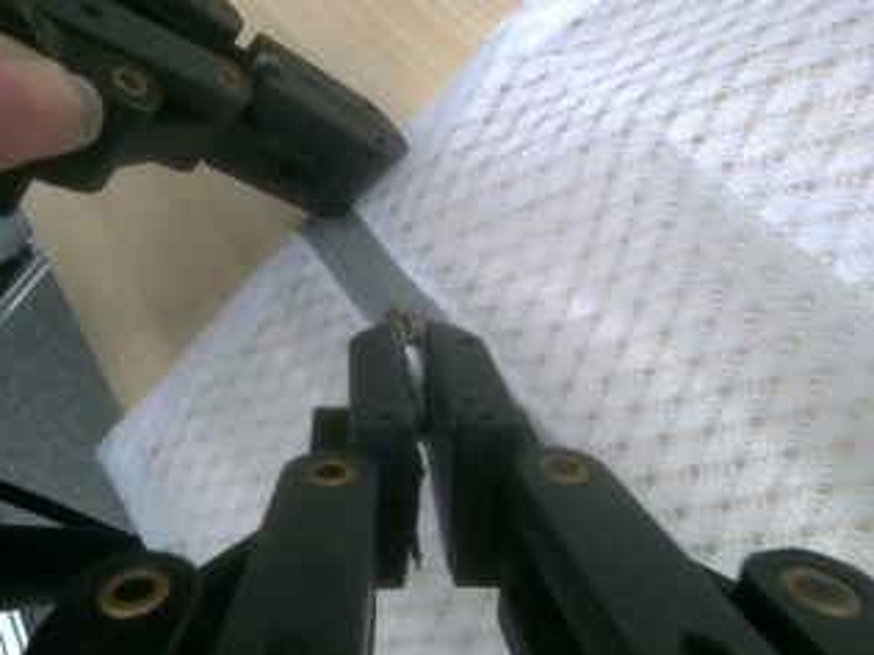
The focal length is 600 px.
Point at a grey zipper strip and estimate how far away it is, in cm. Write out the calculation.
Location: (388, 297)
Edges: (350, 294), (391, 258)
Apparent size = sqrt((391 - 350)^2 + (294 - 258)^2) = 55 px
Physical size ≈ 1.3 cm
Depth = focal length * physical size / apparent size = 600 * 1.3 / 55 = 14.2 cm
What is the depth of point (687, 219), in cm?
11.8
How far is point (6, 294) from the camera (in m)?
1.085
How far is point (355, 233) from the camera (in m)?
0.145
